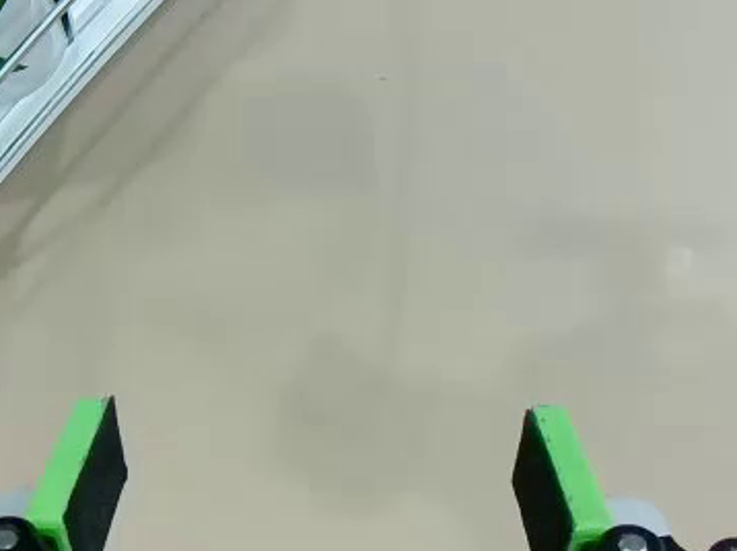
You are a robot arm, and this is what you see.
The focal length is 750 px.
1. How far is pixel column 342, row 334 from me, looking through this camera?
Pixel column 342, row 334 has a depth from the camera of 271 millimetres.
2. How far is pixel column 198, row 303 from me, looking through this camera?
Pixel column 198, row 303 has a depth from the camera of 260 millimetres.
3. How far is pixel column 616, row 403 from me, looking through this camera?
Pixel column 616, row 403 has a depth from the camera of 296 millimetres.
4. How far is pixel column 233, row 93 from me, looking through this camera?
Pixel column 233, row 93 has a depth from the camera of 267 millimetres.
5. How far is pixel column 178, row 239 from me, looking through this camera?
Pixel column 178, row 239 has a depth from the camera of 260 millimetres.
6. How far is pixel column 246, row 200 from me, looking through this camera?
Pixel column 246, row 200 has a depth from the camera of 266 millimetres.
